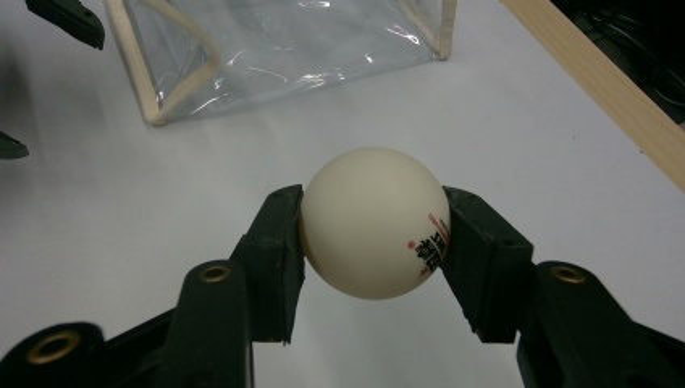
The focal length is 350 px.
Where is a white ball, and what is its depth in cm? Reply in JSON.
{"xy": [372, 223], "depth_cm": 7.5}
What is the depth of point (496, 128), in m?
0.283
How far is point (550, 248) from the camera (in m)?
0.239
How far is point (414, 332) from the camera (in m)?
0.201
